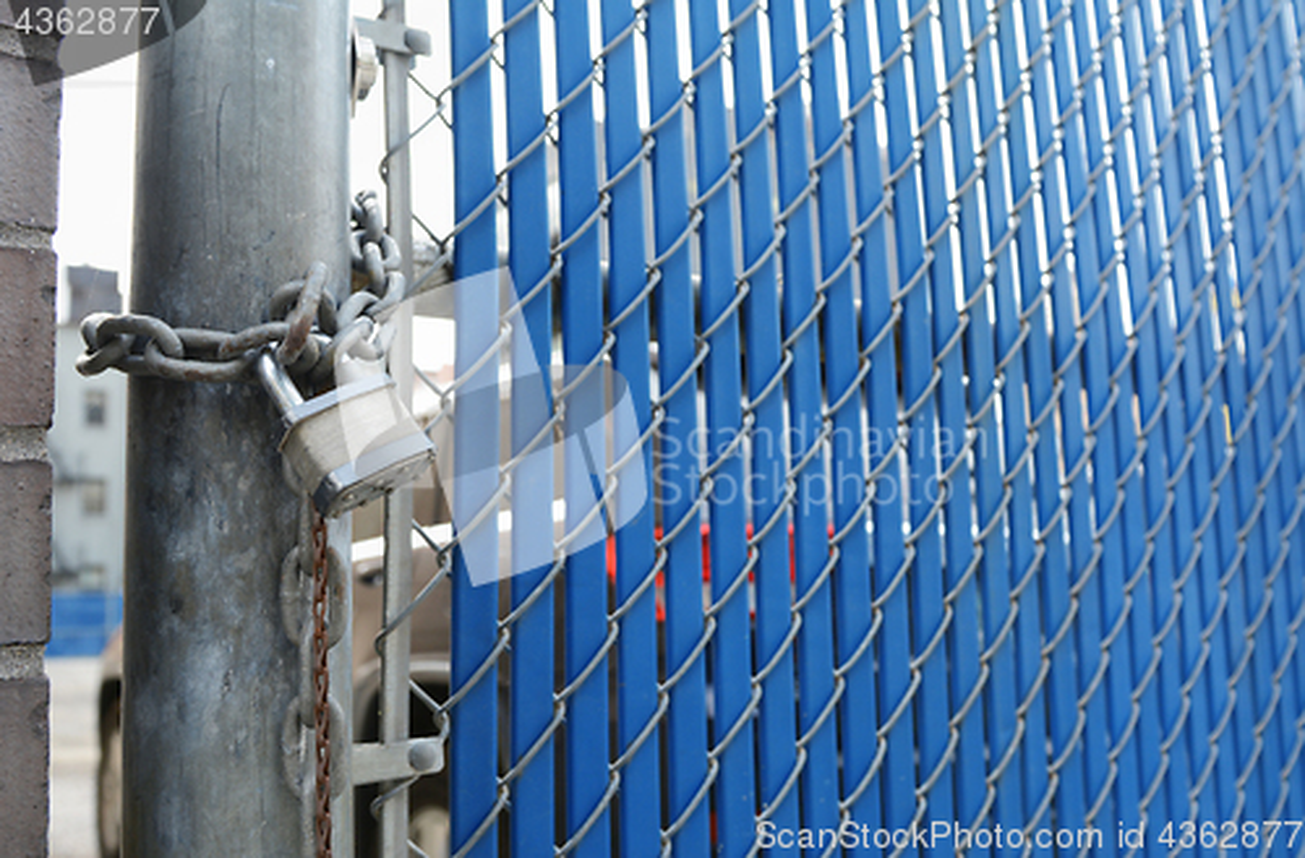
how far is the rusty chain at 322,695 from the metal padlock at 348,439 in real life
~0.114 m.
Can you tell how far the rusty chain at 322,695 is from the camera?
~0.635 m.
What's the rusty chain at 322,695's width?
~0.007 m.
